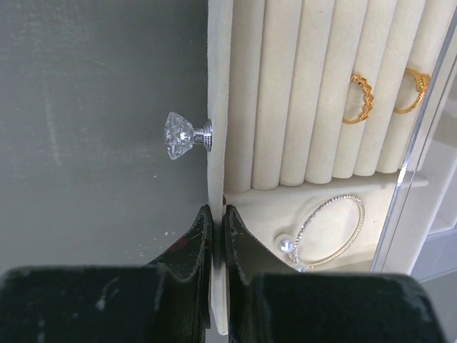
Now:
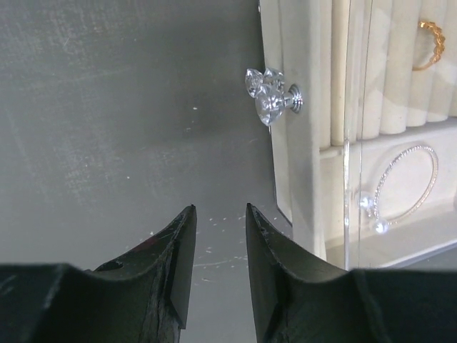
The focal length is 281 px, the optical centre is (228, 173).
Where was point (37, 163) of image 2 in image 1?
[65, 152]
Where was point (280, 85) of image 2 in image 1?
moved
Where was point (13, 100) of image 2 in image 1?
[54, 84]
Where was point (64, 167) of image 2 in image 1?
[93, 159]
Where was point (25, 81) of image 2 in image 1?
[71, 66]
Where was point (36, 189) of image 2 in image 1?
[59, 178]
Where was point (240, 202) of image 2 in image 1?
hidden
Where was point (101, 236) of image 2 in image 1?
[115, 232]
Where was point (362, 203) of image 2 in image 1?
moved
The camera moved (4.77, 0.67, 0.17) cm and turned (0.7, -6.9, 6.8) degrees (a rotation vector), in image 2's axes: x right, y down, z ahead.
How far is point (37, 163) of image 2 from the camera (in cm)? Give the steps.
Match in image 1: (65, 152)
Lens distortion: small
Without the rotation = (65, 152) rotated by (-0.7, 6.9, -6.8) degrees = (106, 173)
Disparity in x = 106 - 37 = 69 px
Pixels from centre = 106 - 228 = -122 px
Depth = (focal length * move right - pixels from centre * move ahead) / disparity = (281 * 4.77 - (-122) * 0.17) / 69 = (1340.37 - (-20.74)) / 69 = 1361.11 / 69 = 19.7 cm
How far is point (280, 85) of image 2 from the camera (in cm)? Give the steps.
Match in image 1: it moved, so can't triangulate
Estimated depth ≈ 15.9 cm
